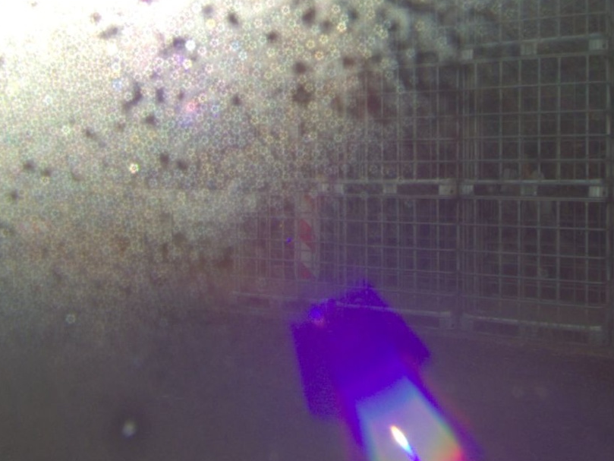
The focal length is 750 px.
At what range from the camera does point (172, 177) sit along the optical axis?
13.1 metres

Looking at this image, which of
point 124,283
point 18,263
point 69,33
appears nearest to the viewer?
point 124,283

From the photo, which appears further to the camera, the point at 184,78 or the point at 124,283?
the point at 184,78

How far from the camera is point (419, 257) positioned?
6.92 m

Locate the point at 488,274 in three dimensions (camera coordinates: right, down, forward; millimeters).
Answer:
(1798, 410, 7772)

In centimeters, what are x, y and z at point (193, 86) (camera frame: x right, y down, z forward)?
(-384, -464, 2451)

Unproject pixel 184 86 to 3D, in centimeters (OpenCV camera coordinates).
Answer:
(-417, -466, 2461)

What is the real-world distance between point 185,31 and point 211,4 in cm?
235

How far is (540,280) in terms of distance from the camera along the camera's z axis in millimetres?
6434

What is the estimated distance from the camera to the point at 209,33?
17.9 m

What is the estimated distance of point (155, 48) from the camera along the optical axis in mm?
19643

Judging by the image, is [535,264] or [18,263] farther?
[18,263]

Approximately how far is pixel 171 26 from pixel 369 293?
11560mm

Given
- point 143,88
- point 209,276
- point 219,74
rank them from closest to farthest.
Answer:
point 209,276
point 219,74
point 143,88

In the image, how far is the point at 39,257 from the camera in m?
12.0

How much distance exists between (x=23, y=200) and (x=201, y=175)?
3.69 meters

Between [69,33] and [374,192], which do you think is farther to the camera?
[69,33]

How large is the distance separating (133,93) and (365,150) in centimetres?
1972

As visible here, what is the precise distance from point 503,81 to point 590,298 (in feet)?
8.05

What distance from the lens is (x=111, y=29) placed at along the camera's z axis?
1799cm

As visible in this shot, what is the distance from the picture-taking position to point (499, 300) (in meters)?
7.84

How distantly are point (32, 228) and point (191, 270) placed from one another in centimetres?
234

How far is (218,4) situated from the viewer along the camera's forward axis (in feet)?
43.7
